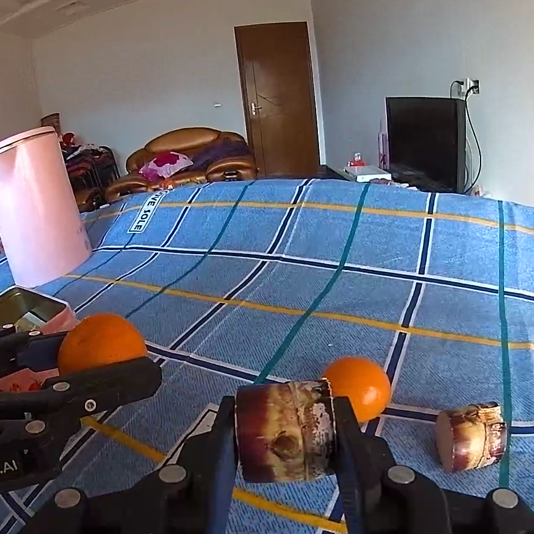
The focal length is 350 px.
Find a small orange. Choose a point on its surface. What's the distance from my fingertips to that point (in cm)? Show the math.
Where the fingertips would meet: at (285, 413), depth ≈ 12.9 cm
Small orange: at (359, 380), depth ≈ 18.1 cm
Ahead = object depth - fingertip depth = 18.1 - 12.9 = 5.2 cm
Right of the fingertips ≈ 3.9 cm
Down from the fingertips ≈ -0.3 cm
Straight-line distance = √(ahead² + right² + down²) = √(5.2² + 3.9² + (-0.3)²) = 6.5 cm
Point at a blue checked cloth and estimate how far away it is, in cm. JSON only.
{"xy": [474, 299], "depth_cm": 27.4}
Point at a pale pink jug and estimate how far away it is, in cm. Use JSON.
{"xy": [37, 216], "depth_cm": 38.3}
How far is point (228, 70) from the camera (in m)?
3.444
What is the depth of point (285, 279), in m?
0.337
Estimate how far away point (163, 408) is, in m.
0.210
